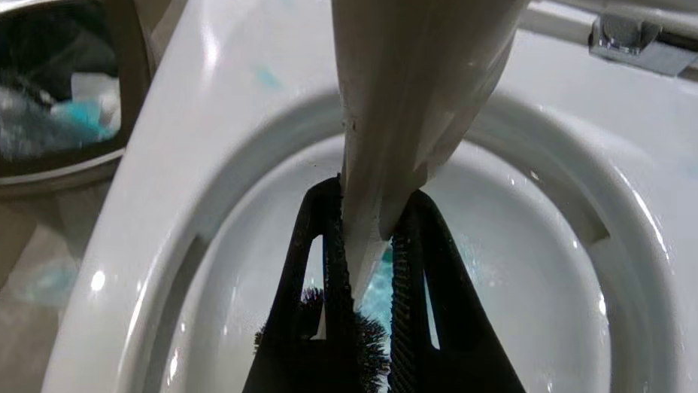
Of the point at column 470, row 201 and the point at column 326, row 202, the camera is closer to the point at column 326, row 202.
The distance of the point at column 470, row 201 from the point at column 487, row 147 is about 2 inches.
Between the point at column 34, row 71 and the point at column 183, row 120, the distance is 14 inches.
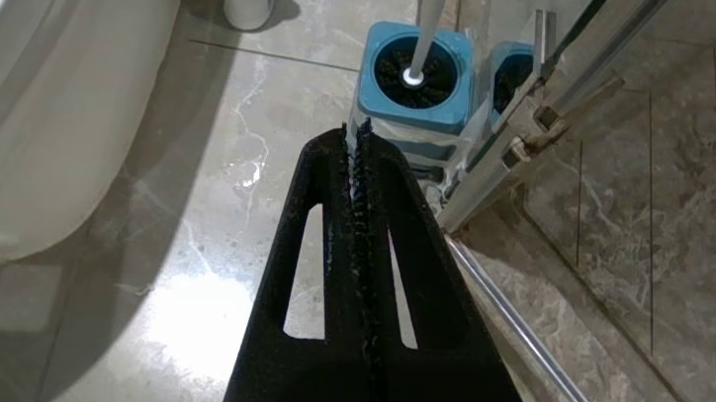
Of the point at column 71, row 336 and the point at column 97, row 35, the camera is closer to the point at column 97, row 35.
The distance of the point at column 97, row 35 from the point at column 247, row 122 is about 9 inches.
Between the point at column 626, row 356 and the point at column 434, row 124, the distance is 13 inches.
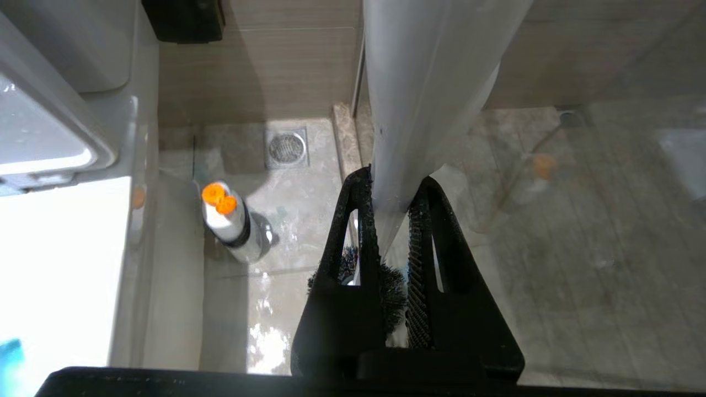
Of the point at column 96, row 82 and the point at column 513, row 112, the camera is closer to the point at column 96, row 82.
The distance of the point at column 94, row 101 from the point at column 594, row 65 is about 38 inches.
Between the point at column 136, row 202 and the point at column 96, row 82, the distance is 5 inches.
